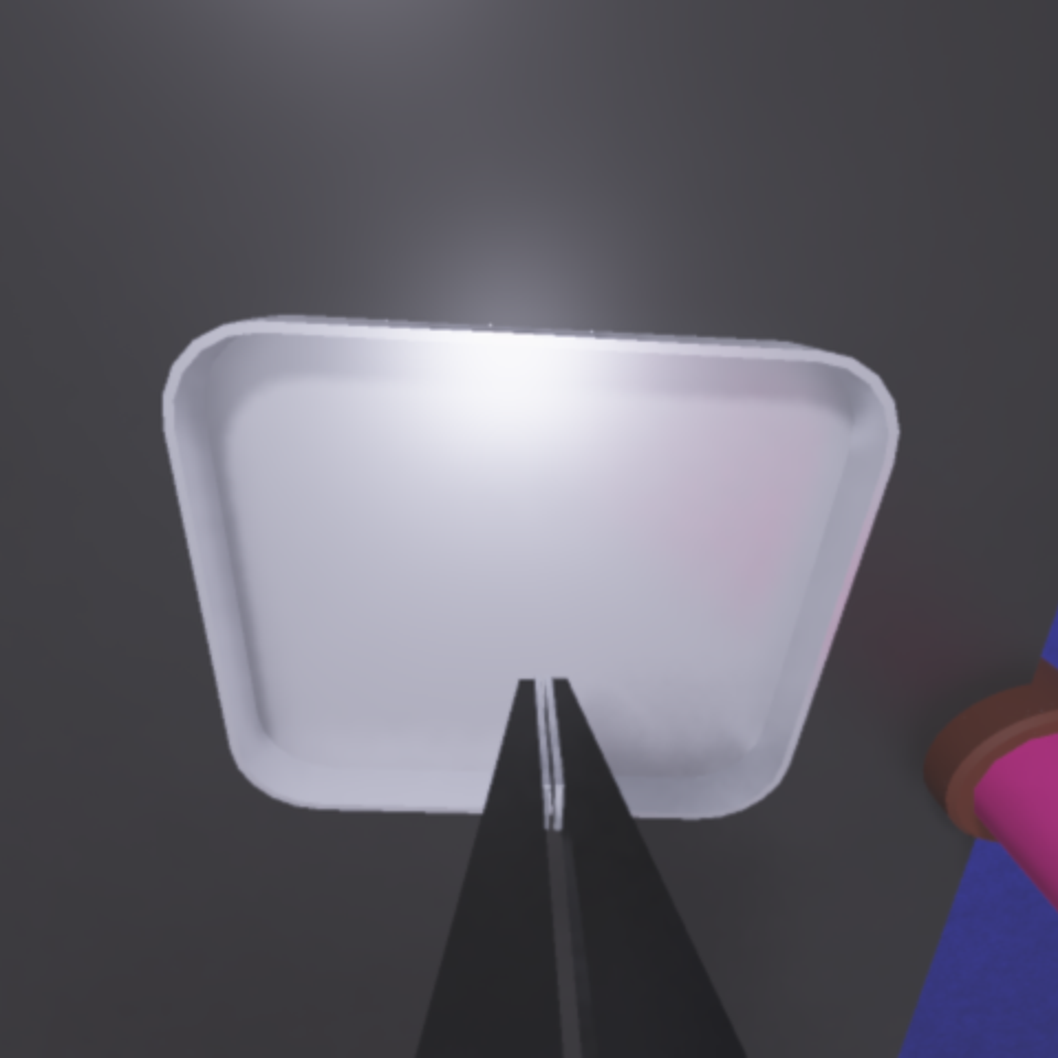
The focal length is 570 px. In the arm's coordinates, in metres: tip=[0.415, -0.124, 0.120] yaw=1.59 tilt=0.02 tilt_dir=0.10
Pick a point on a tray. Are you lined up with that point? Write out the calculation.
Tray: pixel (519, 547)
Spot straight below the gripper: (530, 556)
Gap right in the image ≈ -0.005 m
Gap up in the image ≈ 0.004 m
Image right, in the arm's axes = (cos(yaw), sin(yaw)) = (cos(1.59), sin(1.59)) = (-0.019, 1.000)
Image up, in the arm's axes = (-sin(yaw), cos(yaw)) = (-1.000, -0.019)
Move = gap right * image right + gap up * image up = -0.005 * (-0.019, 1.000) + 0.004 * (-1.000, -0.019) = (-0.004, -0.005) m
Goal = tip + move = (0.415, -0.124) + (-0.004, -0.005) = (0.411, -0.129) m
Length of the move = sqrt((-0.004)^2 + (-0.005)^2) = 0.006 m
Lined up (within 0.02 m)? 0.006 < 0.02, so yes
